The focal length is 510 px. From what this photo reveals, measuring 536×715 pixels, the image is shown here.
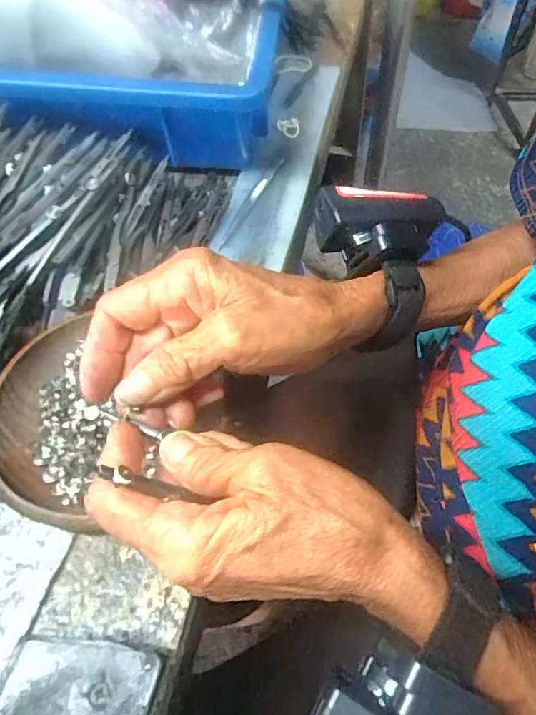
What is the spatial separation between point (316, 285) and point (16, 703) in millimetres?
193

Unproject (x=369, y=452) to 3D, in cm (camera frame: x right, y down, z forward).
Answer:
(8.2, 6.6, 38.4)

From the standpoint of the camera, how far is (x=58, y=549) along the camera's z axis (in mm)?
271

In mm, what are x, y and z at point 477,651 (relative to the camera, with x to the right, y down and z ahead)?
(78, 101, 184)

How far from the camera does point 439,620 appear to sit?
184 millimetres

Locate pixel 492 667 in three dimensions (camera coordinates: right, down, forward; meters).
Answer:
(0.082, 0.107, 0.183)

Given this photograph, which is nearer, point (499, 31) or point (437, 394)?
point (437, 394)

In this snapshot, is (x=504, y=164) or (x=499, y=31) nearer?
(x=504, y=164)

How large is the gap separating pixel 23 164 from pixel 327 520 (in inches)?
10.96

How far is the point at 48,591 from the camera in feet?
0.861

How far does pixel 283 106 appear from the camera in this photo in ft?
1.409

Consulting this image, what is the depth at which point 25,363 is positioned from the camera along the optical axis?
0.298m

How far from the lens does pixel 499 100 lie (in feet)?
4.794

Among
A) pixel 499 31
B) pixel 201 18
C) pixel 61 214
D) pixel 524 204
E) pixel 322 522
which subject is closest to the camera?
pixel 322 522

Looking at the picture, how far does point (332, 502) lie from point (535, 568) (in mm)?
125

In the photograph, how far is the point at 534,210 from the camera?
0.262m

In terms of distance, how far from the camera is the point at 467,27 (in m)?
1.769

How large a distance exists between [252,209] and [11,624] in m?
0.259

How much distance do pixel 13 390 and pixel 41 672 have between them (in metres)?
0.126

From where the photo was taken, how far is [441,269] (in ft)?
0.897

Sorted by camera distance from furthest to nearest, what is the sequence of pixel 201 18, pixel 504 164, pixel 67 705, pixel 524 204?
pixel 504 164
pixel 201 18
pixel 524 204
pixel 67 705

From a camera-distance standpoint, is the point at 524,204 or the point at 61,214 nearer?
the point at 524,204

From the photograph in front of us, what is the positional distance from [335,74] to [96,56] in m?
0.224
